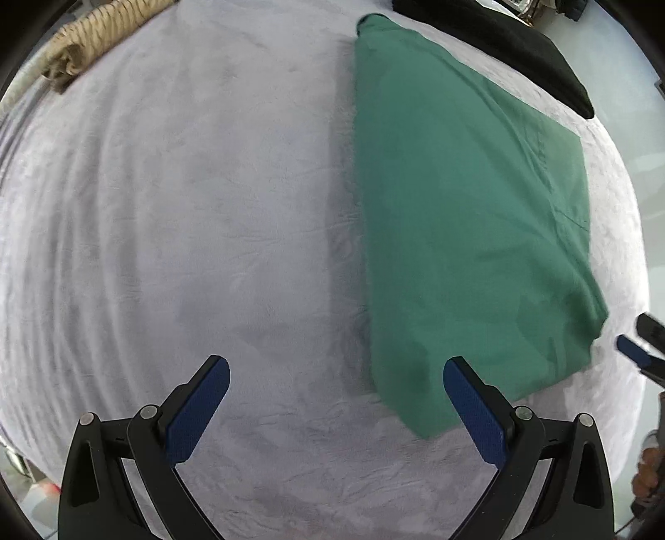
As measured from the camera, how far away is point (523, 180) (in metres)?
0.180

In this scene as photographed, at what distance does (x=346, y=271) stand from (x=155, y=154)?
20.8 cm

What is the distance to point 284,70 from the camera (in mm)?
189

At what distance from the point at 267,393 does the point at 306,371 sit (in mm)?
35

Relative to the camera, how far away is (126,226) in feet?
0.559

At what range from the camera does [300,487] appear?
16.4 centimetres

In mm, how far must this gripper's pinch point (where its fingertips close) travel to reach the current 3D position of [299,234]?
82

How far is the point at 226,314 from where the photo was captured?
0.570 feet

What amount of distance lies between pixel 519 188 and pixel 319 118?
193mm

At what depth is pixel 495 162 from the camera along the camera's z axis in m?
0.180

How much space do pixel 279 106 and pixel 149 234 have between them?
0.157 metres

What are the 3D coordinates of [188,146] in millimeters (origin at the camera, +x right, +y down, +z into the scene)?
(-126, -116, 176)

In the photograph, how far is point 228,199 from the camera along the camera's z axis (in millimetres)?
174

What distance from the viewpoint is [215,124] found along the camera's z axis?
17.9 cm

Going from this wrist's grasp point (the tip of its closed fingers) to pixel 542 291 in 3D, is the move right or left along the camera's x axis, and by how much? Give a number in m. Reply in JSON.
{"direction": "right", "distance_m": 0.187}

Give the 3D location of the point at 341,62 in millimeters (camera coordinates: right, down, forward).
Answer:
(9, -223, 192)

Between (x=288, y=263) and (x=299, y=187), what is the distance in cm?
5.6

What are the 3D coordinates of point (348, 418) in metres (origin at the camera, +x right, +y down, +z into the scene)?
(0.012, 0.105, 0.172)

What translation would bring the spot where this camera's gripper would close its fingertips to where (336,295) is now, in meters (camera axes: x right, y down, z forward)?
(0.003, -0.024, 0.047)

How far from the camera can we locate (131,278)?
0.567 ft

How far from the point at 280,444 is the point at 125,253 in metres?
0.210

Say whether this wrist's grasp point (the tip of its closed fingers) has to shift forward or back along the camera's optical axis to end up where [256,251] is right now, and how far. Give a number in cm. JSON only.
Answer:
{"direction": "forward", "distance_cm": 4.3}
